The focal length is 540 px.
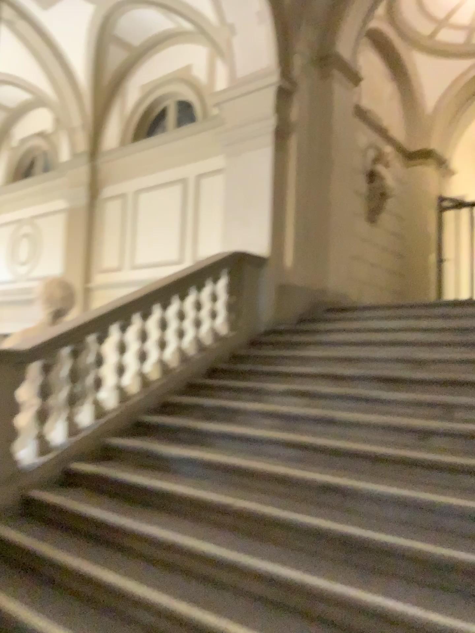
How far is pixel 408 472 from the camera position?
2957 mm

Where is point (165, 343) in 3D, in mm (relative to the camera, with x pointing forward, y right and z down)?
(4988, -678, 271)

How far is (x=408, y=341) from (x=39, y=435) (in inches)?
125

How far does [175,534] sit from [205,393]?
1.98m

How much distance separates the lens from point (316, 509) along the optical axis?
2.86m

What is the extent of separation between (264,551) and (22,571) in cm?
145

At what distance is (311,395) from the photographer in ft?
14.0

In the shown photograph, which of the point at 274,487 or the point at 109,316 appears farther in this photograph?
the point at 109,316

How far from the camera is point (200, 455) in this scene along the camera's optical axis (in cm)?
357

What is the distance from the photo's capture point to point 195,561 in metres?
2.66

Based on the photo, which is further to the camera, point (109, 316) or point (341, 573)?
point (109, 316)

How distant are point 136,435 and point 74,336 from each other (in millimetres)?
912

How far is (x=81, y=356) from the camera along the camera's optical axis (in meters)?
4.24

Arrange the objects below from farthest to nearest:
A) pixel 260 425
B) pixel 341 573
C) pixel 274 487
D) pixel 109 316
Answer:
pixel 109 316, pixel 260 425, pixel 274 487, pixel 341 573

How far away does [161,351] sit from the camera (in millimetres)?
4941

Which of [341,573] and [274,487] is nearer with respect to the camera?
[341,573]

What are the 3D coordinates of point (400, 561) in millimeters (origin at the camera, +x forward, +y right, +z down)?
(2408, 730, 1110)

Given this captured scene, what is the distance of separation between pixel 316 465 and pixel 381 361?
151cm

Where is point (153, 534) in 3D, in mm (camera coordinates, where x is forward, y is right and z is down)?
(2881, -458, 1182)

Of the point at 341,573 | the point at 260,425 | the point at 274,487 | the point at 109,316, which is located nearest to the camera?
the point at 341,573

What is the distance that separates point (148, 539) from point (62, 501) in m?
0.74

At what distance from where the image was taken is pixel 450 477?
2822 millimetres

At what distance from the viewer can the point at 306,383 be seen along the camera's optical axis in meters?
4.41
